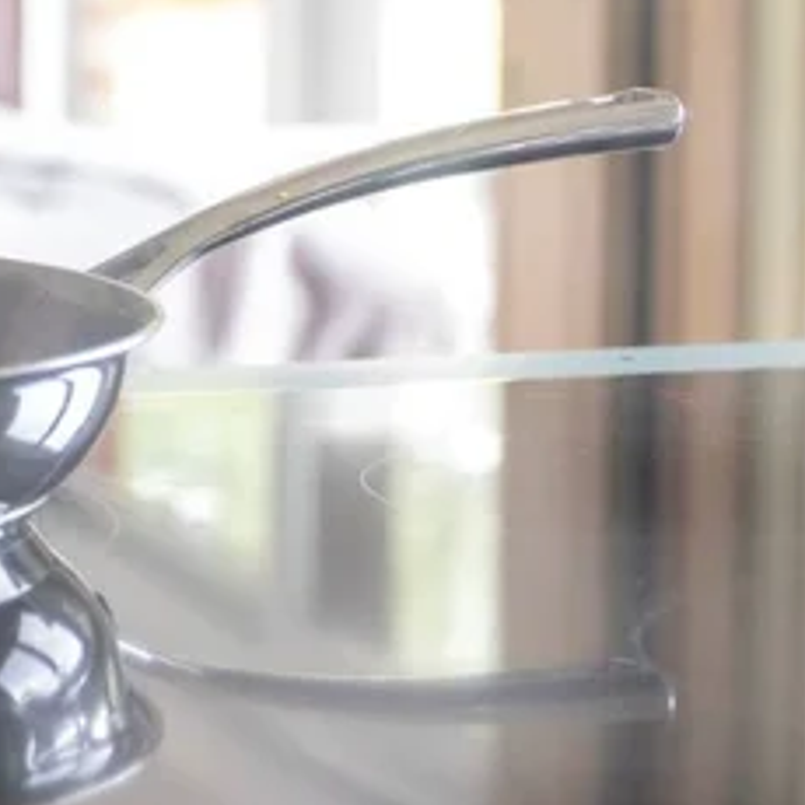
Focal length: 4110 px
Question: Please report the distance between the lens and the pan handle at (407, 166). Roughly is fine. Answer in a sentence.
Answer: In camera coordinates, the pan handle at (407, 166) has a depth of 118 cm.

